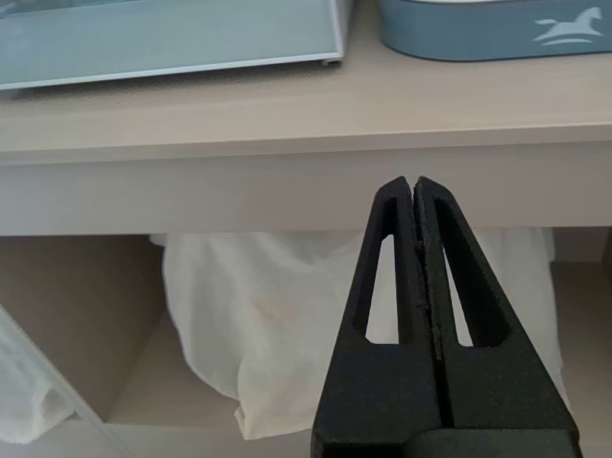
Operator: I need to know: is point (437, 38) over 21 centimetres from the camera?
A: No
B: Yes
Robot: B
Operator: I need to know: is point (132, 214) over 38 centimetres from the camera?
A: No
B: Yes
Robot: B
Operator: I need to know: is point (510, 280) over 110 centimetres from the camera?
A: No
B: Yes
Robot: A
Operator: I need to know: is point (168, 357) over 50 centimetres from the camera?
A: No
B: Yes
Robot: B
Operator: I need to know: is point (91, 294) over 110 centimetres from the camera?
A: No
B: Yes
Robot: A
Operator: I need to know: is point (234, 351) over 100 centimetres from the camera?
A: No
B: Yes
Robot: A
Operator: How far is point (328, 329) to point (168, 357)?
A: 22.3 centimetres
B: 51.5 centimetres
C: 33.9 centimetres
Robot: C
